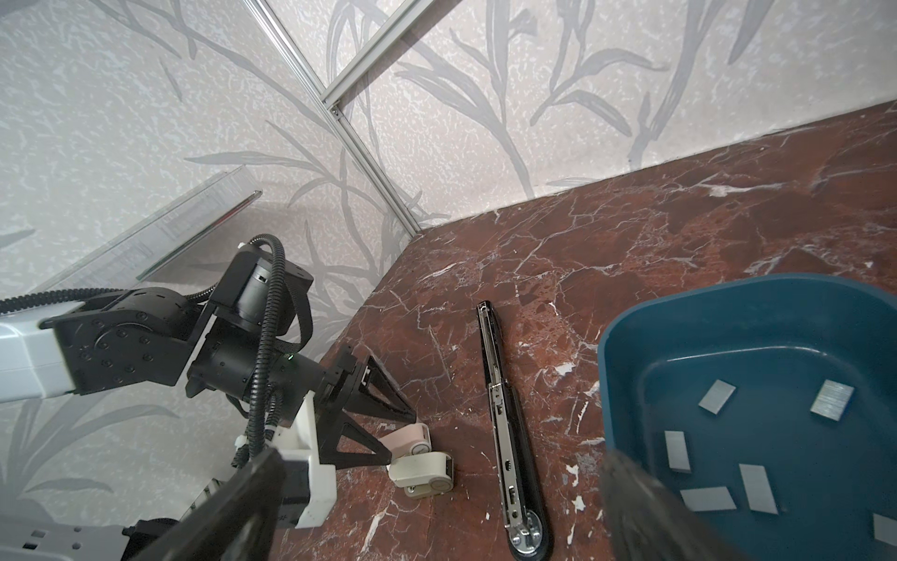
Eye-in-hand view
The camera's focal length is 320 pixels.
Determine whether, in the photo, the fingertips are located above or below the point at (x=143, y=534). In the photo, the fingertips are above the point at (x=143, y=534).
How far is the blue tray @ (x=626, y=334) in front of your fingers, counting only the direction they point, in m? Around 0.167 meters forward.
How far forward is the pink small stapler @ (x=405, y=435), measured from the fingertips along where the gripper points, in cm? 19.5 centimeters in the pointing direction.
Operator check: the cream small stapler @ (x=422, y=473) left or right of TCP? Left.
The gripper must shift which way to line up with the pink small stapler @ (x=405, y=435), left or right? left
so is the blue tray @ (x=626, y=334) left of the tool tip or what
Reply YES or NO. NO.
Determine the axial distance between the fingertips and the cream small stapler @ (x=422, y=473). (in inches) Around 5.7 inches forward.
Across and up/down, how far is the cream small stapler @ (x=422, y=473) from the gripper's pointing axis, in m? It's 0.012 meters left and 0.220 meters down.
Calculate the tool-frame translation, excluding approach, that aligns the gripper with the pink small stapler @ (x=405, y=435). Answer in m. You'd move 0.033 meters left and 0.230 meters down.
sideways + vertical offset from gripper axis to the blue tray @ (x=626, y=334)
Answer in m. The gripper should go 0.171 meters right and 0.077 meters down.
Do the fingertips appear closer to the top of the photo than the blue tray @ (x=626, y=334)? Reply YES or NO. NO.
